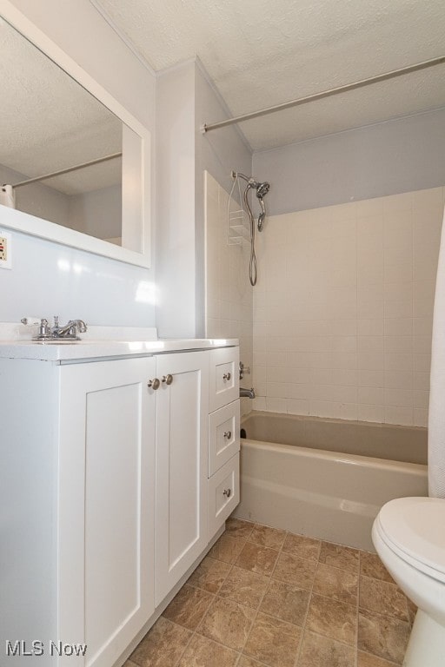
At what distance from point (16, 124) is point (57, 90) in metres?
0.25

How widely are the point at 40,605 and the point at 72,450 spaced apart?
0.33 m

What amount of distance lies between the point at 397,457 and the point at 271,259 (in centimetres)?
159

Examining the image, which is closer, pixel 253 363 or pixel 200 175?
pixel 200 175

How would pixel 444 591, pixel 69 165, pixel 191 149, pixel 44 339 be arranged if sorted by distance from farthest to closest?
pixel 191 149 > pixel 69 165 > pixel 44 339 > pixel 444 591

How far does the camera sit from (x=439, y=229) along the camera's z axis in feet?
6.40

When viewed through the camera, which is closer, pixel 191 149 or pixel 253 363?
pixel 191 149

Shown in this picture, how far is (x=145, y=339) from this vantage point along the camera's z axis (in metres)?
1.55

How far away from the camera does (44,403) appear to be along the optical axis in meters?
0.64

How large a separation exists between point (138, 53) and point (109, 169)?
0.69 m

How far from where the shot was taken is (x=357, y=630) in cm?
103

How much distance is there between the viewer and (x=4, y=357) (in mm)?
701

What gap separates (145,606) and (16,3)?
1.91 metres

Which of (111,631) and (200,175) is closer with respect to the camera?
(111,631)

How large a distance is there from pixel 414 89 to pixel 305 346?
1684 millimetres

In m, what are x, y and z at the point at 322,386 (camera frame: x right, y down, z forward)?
(0.71, 0.38, 2.20)

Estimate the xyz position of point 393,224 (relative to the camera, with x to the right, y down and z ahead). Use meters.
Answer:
(1.14, -0.73, 2.05)

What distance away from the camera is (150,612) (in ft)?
2.94

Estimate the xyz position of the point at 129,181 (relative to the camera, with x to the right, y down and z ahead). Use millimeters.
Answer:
(-448, -739, 1489)

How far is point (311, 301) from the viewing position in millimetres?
2256

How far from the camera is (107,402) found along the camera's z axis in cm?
75

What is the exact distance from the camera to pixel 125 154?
146 cm

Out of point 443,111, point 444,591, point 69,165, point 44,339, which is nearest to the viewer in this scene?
point 444,591
